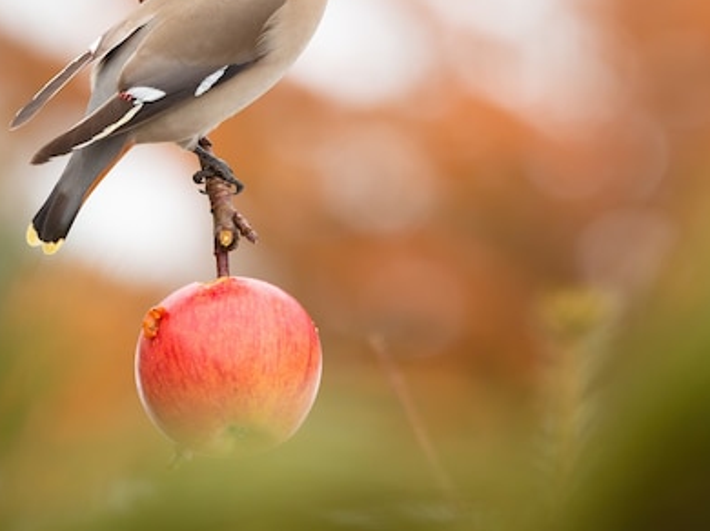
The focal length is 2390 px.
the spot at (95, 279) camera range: 0.71m.
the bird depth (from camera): 0.94m.
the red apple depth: 0.86m.
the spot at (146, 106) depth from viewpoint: 0.90m.
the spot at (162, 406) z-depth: 0.86m.
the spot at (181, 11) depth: 0.93m.
